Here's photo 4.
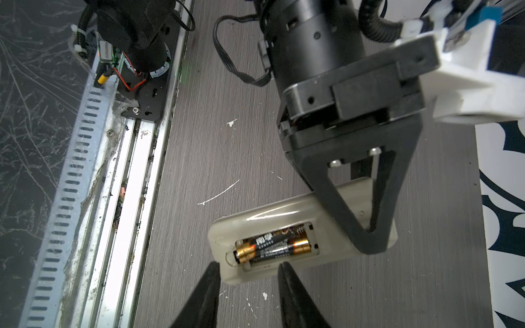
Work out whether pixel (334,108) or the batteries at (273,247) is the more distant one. The batteries at (273,247), it's more distant.
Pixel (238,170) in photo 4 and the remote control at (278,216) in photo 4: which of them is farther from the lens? Pixel (238,170) in photo 4 is the more distant one.
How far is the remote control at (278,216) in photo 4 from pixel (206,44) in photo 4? ~348 millimetres
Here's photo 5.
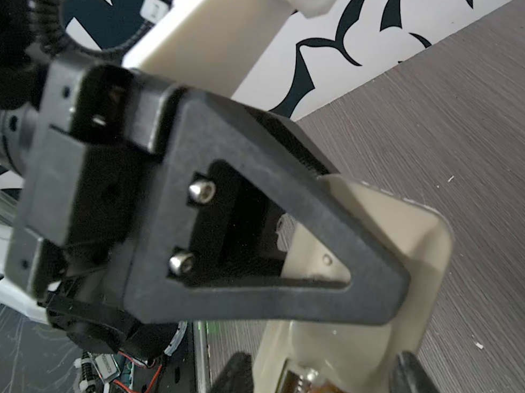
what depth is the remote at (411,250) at Somewhere near 98 millimetres.
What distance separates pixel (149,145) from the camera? Roughly 105 millimetres from the viewpoint.
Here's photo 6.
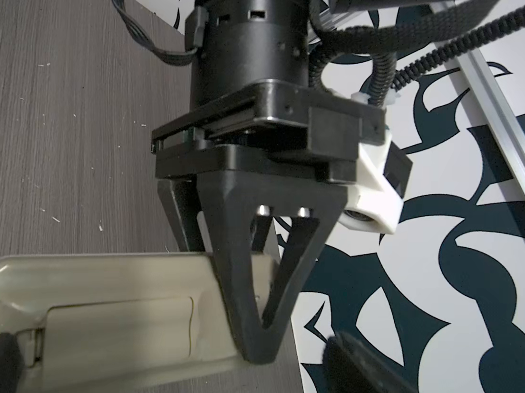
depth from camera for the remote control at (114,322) It's roughly 110 millimetres from the lens.
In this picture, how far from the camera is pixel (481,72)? That's 626 millimetres.
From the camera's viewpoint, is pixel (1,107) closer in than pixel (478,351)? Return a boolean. true
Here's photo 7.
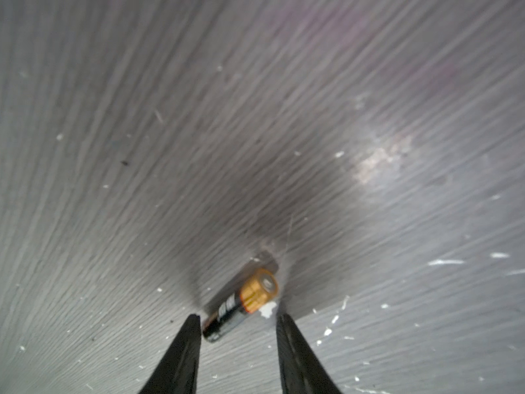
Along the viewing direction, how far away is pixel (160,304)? Somewhere near 102 millimetres.
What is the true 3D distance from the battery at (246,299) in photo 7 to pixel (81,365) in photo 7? Around 159 millimetres.
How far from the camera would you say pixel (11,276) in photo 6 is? I'd say 89 millimetres.
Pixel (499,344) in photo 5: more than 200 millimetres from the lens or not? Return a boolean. true
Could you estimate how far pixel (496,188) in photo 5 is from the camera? I'd estimate 365 millimetres.
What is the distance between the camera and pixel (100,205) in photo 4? I'd estimate 271 millimetres.
